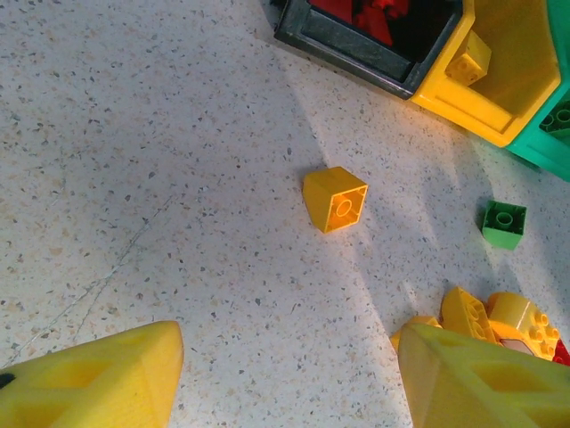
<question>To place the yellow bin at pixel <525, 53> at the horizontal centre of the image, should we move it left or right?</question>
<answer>Left.</answer>
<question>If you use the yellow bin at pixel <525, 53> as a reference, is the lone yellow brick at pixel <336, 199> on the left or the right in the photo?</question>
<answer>Left.</answer>
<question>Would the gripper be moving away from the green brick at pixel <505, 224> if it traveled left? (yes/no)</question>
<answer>Yes.</answer>
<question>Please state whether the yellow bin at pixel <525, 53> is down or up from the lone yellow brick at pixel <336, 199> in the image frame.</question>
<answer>Up.</answer>
